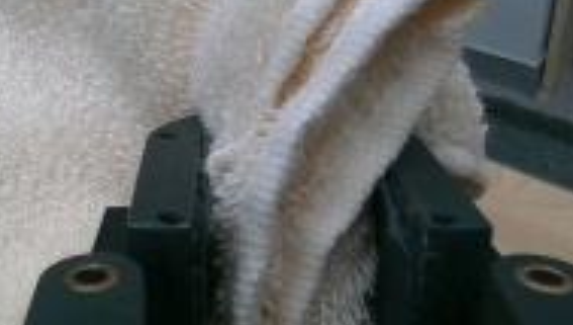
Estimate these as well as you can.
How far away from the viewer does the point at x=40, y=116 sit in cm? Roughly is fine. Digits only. 10
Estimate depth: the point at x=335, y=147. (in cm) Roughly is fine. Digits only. 8
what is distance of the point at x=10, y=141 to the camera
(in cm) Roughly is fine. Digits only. 10
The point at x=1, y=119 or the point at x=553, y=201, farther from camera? point at x=553, y=201
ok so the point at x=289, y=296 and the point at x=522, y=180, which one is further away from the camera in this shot point at x=522, y=180
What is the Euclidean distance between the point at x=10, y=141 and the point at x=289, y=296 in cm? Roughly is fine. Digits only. 5
